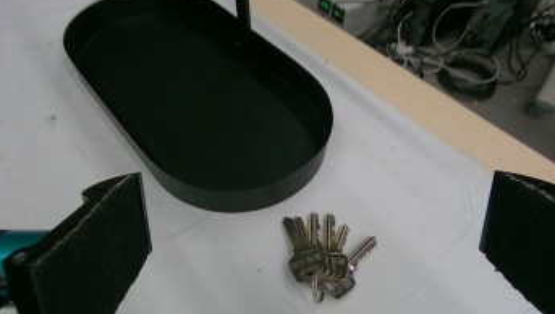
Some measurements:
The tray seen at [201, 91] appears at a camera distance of 331 mm.
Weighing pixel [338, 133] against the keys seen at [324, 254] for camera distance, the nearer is the keys seen at [324, 254].
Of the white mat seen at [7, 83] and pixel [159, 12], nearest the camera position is the white mat seen at [7, 83].
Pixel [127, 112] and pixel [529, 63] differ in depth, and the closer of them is pixel [127, 112].
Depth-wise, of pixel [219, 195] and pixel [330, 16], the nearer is pixel [219, 195].
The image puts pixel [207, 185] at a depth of 267 mm.
